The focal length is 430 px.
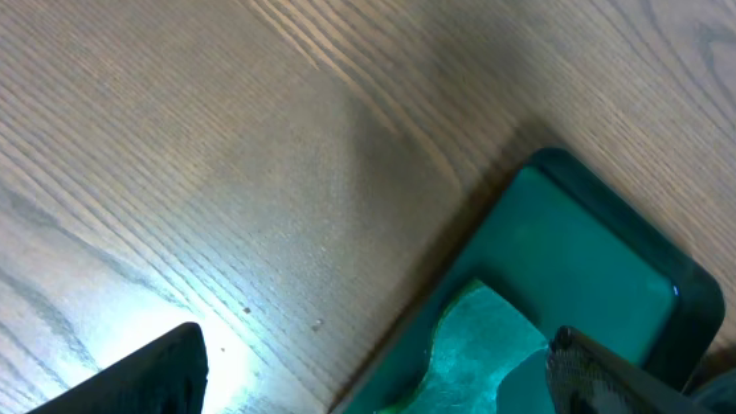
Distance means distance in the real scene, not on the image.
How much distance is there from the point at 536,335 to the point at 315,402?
15.6cm

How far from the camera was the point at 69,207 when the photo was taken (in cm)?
28.1

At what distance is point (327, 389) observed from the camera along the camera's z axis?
0.298 metres

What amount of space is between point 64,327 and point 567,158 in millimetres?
352

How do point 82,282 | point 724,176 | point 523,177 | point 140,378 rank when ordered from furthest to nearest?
point 724,176
point 523,177
point 82,282
point 140,378

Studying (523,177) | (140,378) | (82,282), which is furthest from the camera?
(523,177)

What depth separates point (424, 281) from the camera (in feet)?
1.024

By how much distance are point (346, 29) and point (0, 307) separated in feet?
0.956

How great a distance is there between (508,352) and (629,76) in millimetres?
248

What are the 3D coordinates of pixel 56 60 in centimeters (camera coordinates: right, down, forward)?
(-20.8, -9.8, 28.6)

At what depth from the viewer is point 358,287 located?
12.02 inches

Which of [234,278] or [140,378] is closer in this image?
[140,378]

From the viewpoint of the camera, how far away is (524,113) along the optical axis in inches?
13.07

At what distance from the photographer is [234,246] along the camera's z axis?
29.5 centimetres

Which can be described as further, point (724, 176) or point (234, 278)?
point (724, 176)

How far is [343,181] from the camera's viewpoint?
308 millimetres

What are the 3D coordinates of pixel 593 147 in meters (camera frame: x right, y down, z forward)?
(0.181, -0.048, 0.339)

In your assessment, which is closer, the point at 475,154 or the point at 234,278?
the point at 234,278

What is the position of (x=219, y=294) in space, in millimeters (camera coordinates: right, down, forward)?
(-100, 58, 292)

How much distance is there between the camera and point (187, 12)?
300mm

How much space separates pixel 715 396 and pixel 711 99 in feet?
0.798

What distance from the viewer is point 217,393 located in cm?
28.8

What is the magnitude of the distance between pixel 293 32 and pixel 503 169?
0.187 metres
